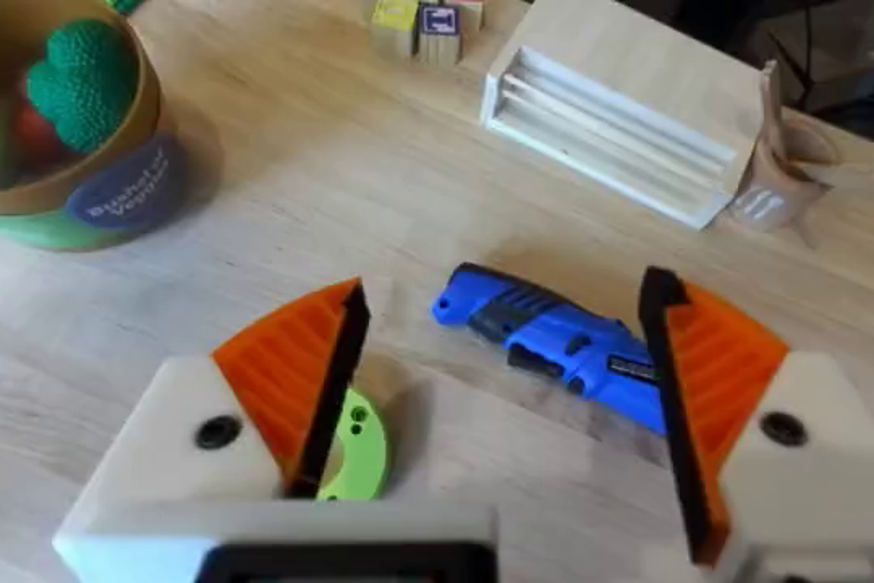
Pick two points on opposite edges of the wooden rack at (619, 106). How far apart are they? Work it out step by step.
Actual span ≈ 19.5 cm
Edge pixels: (509, 41), (750, 160)
Span in pixels = √((750 − 509)² + (160 − 41)²) = 269 px
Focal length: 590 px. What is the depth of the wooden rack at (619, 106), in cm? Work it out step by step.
Distance = focal length × actual span / span in pixels = 590 × 19.5 / 269 = 42.8 cm
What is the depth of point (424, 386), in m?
0.380
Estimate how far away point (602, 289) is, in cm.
42.4
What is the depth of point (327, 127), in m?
0.460
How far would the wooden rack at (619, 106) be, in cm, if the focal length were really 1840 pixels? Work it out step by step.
Distance = focal length × actual span / span in pixels = 1840 × 19.5 / 269 = 133.4 cm
